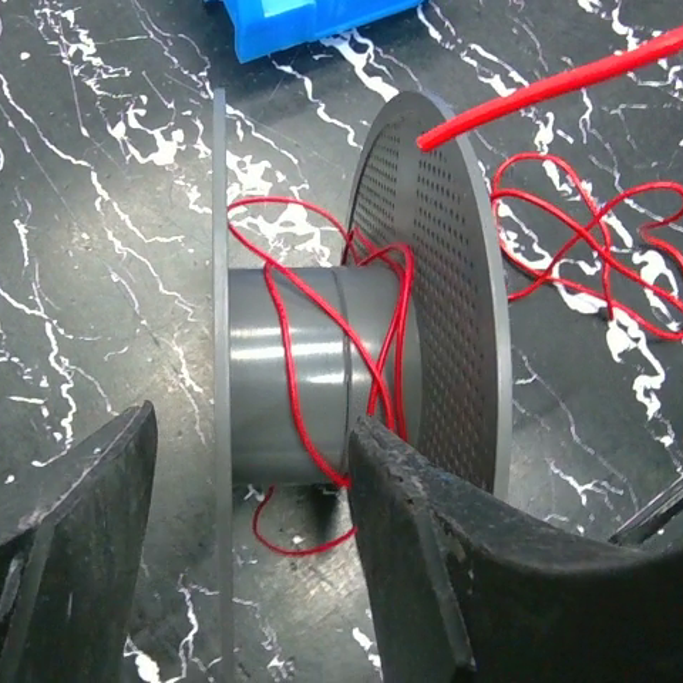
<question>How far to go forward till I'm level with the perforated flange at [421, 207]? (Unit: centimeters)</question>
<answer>6.5 cm</answer>
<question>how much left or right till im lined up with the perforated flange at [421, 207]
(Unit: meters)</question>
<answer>Right by 0.050 m</answer>
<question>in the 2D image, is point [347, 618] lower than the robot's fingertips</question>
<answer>Yes</answer>
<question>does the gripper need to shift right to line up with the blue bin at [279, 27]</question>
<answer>Yes</answer>
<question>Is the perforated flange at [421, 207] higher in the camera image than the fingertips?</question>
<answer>Yes</answer>
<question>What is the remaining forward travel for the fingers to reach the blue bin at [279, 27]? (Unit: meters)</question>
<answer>0.253 m</answer>
